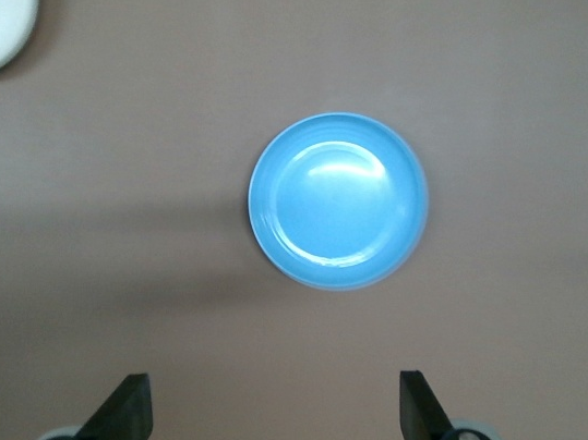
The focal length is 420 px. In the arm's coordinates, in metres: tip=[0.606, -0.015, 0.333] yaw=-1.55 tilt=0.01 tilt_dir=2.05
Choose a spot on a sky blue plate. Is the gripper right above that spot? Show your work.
Sky blue plate: at (336, 199)
Going straight down, the gripper lands at: (294, 241)
Gap right in the picture ≈ 0.049 m
Gap up in the picture ≈ 0.047 m
Picture right, in the arm's axes = (cos(yaw), sin(yaw)) = (cos(-1.55), sin(-1.55)) = (0.021, -1.000)
Picture up, in the arm's axes = (-sin(yaw), cos(yaw)) = (1.000, 0.021)
Move = gap right × picture right + gap up × picture up = 0.049 × (0.021, -1.000) + 0.047 × (1.000, 0.021) = (0.048, -0.048) m
Goal = tip + move = (0.606, -0.015) + (0.048, -0.048) = (0.654, -0.063) m
Distance to move = √(0.048² + (-0.048)²) = 0.068 m
Lined up (within 0.02 m)? 0.068 ≥ 0.02, so no
